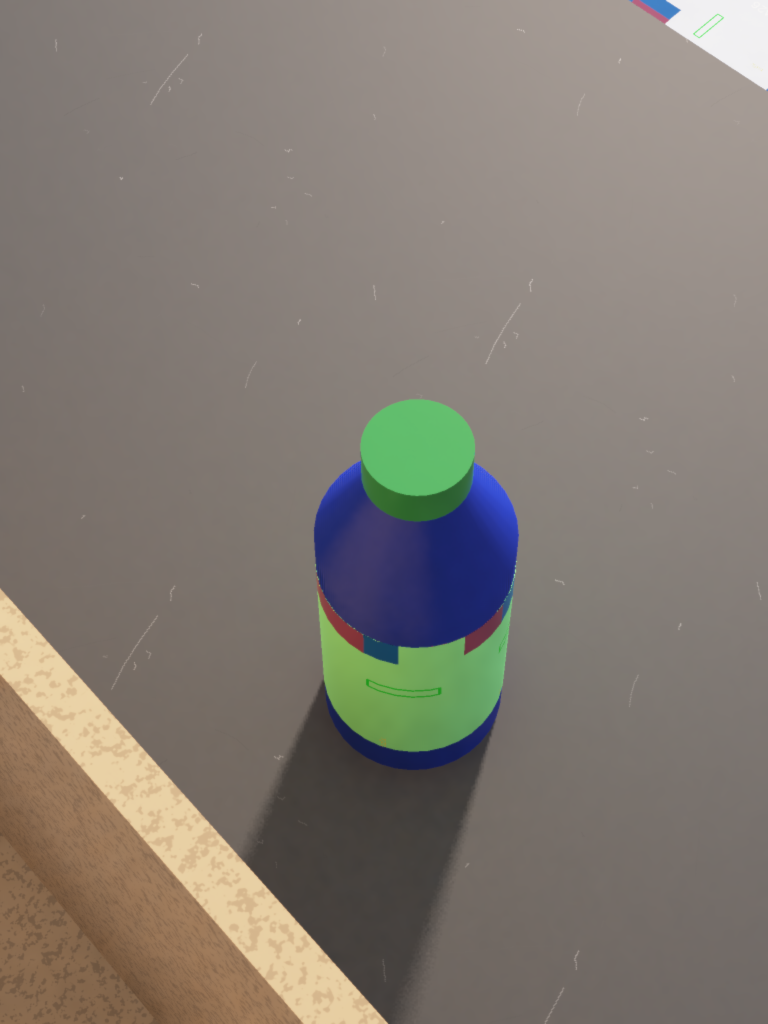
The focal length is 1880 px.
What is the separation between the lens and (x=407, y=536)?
50.0cm

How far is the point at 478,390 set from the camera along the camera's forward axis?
0.677m

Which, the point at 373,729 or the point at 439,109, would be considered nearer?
the point at 373,729

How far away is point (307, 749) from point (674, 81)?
1.057ft

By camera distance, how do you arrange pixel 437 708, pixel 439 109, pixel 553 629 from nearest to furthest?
pixel 437 708 < pixel 553 629 < pixel 439 109

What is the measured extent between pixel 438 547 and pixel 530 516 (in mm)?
152

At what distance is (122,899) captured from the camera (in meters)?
0.442

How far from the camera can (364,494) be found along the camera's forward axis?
1.655ft

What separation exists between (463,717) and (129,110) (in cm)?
30.7

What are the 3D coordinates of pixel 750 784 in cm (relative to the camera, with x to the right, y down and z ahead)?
(11.7, 8.7, 59.8)

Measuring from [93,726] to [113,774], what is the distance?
0.011 meters

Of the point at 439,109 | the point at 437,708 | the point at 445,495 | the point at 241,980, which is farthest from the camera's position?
the point at 439,109

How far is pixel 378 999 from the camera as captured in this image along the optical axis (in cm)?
56.4

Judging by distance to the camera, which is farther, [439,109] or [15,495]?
[439,109]

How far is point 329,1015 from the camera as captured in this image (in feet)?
1.117

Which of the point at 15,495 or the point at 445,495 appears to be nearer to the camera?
the point at 445,495

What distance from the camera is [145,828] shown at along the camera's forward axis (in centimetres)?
35.9

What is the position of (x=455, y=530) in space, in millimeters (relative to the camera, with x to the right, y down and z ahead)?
(19, 5, 502)

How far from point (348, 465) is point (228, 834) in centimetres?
14.2

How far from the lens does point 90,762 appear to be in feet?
1.201

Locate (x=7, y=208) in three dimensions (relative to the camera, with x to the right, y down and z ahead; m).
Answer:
(-0.145, -0.117, 0.721)

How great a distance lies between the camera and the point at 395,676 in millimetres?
543

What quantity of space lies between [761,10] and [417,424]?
4.797 ft
